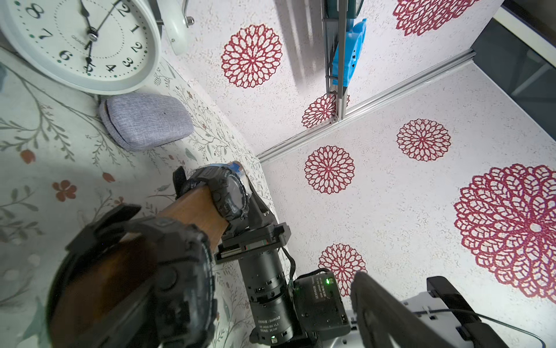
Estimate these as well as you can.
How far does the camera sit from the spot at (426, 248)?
The camera is separated from the spot at (426, 248) by 68.5 centimeters.
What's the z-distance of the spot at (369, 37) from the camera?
The depth of the spot at (369, 37) is 57.5 centimeters.
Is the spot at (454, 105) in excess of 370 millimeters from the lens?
Yes
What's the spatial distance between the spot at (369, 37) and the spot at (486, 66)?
Taking depth into account, the spot at (369, 37) and the spot at (486, 66) are 60.8 centimeters apart.
